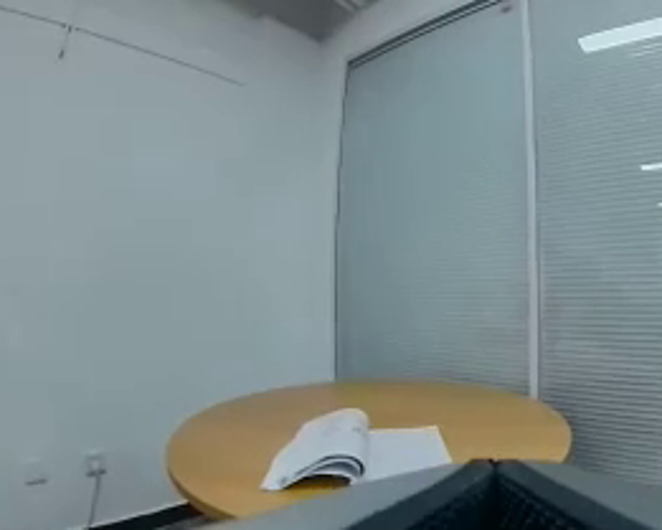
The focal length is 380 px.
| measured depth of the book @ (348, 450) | 65 cm |
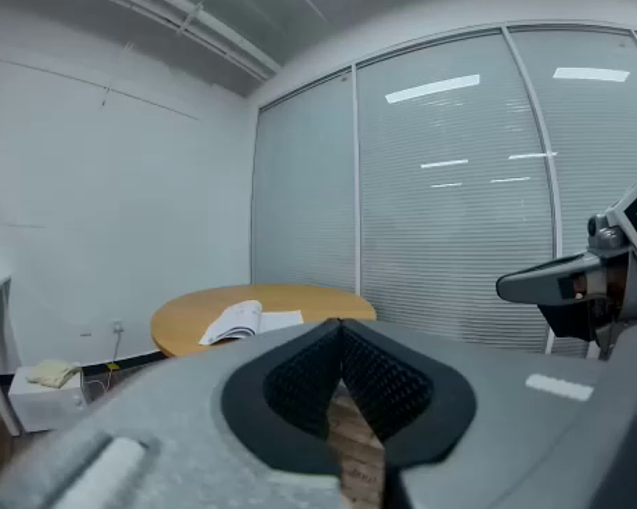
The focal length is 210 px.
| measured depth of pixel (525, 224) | 75 cm |
